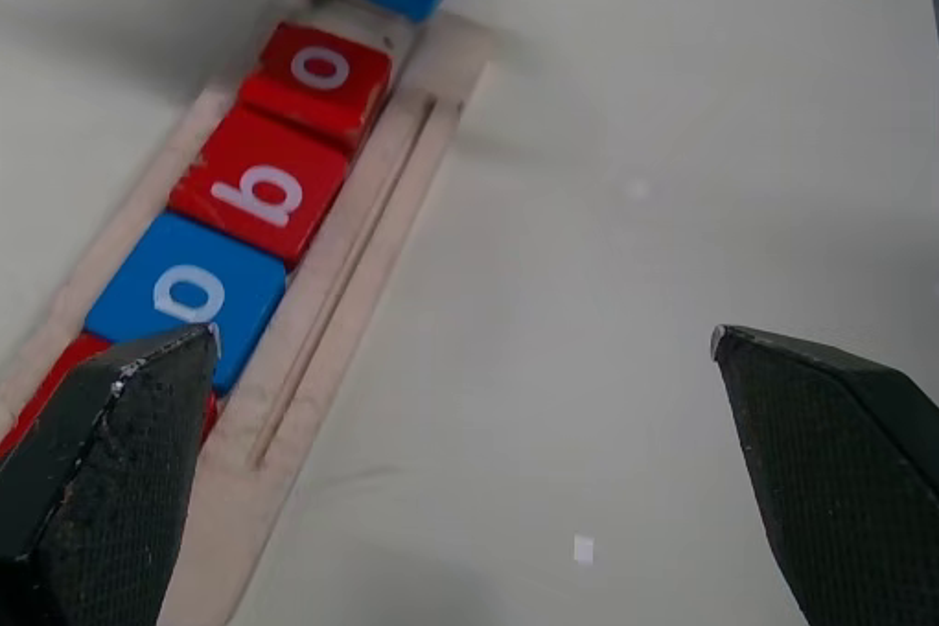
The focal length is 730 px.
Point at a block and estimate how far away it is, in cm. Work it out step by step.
Location: (186, 275)
Opposite edges: (121, 266), (259, 331)
Size in pixels = sqrt((259 - 121)^2 + (331 - 266)^2) = 153 px
True size: about 3.1 cm
Distance = focal length * true size / size in pixels = 730 * 3.1 / 153 = 14.8 cm
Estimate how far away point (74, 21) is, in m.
0.176
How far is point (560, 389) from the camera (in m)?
0.158
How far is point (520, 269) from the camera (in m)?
0.170
